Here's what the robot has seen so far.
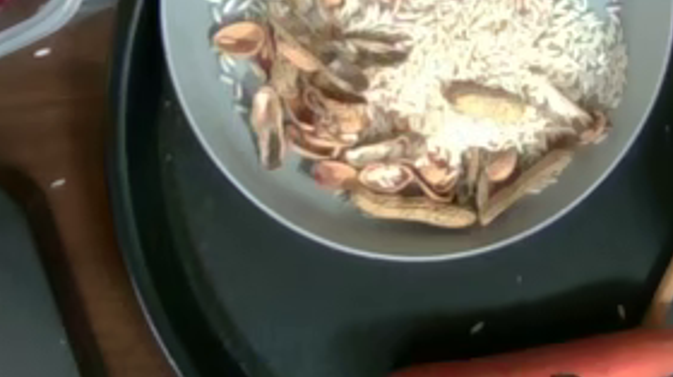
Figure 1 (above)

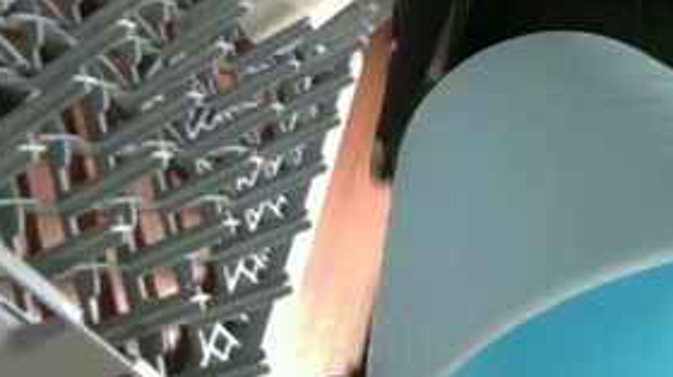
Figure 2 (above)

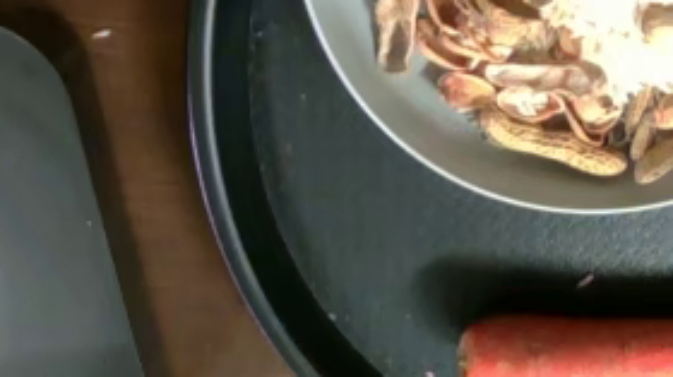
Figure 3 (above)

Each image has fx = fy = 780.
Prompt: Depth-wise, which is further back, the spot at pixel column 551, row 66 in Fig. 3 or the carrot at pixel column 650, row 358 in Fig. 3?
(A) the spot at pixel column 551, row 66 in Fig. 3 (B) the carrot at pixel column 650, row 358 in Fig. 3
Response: B

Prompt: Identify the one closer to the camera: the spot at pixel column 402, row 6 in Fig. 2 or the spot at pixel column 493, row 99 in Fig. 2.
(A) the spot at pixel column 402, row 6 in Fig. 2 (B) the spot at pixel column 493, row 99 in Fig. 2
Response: B

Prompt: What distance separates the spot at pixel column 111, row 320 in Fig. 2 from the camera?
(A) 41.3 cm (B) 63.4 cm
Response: A

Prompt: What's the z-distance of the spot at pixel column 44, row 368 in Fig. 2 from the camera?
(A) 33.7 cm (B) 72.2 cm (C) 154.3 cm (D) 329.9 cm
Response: A

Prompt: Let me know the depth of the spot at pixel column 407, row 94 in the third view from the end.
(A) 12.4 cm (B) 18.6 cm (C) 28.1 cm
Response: C

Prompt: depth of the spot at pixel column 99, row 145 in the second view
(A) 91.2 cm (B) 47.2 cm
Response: B

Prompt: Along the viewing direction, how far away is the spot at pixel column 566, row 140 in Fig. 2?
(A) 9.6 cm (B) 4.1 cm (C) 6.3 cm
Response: A

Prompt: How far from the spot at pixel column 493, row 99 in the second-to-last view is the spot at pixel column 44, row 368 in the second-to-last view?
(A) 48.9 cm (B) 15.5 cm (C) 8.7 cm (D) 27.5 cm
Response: D

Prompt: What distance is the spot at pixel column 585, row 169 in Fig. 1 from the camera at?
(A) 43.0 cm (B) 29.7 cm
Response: B

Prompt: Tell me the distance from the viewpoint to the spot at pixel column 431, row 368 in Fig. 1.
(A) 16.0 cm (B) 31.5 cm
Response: B

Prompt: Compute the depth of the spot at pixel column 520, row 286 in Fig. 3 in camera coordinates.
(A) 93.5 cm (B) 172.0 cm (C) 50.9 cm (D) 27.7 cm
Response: D

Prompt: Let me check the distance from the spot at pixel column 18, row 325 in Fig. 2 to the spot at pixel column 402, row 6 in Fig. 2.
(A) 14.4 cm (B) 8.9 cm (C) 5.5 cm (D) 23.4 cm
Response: D

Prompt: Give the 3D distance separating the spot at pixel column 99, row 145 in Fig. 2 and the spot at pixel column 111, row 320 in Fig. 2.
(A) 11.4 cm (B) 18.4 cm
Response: A

